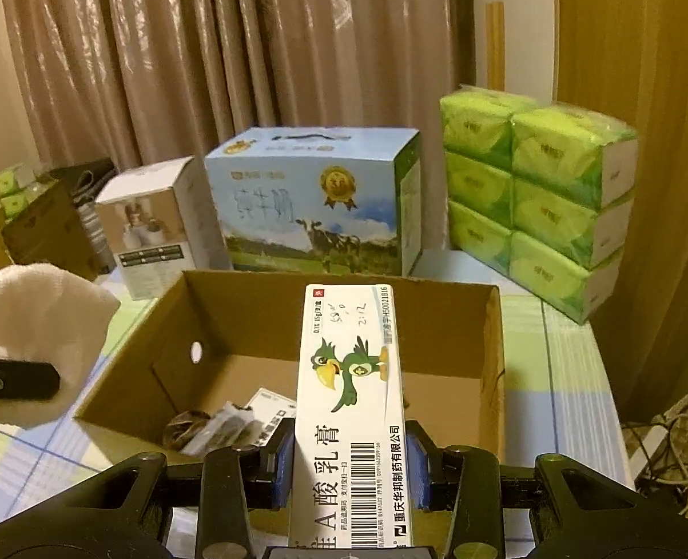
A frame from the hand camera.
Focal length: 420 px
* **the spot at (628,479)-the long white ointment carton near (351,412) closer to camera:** the long white ointment carton near (351,412)
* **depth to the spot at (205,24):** 46.0 inches
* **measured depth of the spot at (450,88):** 48.3 inches
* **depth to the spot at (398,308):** 16.0 inches
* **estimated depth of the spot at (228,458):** 3.4 inches
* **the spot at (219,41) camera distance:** 48.1 inches
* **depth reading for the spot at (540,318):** 20.0 inches
